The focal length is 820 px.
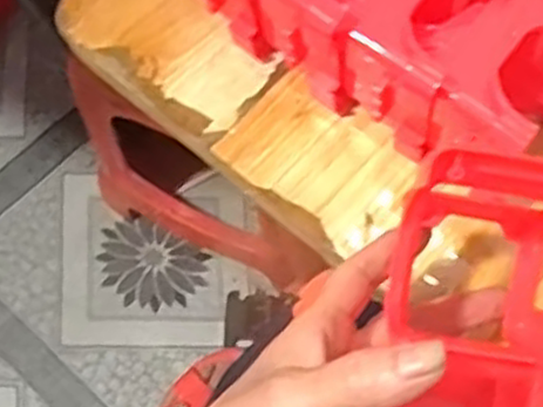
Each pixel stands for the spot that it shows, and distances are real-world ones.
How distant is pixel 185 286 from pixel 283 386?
70.6cm

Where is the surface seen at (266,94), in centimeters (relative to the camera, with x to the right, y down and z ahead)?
(-0.2, -5.9, 45.7)

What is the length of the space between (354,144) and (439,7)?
0.288 feet

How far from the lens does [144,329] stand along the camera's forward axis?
966 mm

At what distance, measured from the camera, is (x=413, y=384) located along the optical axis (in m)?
0.27

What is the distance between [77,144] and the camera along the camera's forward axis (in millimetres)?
1065

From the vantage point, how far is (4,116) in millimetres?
1105

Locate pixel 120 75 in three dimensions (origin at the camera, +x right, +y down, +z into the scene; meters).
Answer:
(-0.082, -0.069, 0.469)

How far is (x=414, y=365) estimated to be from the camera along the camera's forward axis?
0.27 meters

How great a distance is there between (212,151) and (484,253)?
0.504ft

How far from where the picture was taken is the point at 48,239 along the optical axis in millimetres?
1030

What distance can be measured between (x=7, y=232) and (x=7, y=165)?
9.2 centimetres

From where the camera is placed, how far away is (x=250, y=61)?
46.6cm

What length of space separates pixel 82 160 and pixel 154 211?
163 millimetres

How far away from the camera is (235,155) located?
44.5 cm

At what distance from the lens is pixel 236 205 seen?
1021mm

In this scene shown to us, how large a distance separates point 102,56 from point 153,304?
543 mm

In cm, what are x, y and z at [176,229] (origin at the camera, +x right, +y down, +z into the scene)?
(-10.7, 3.1, 95.5)
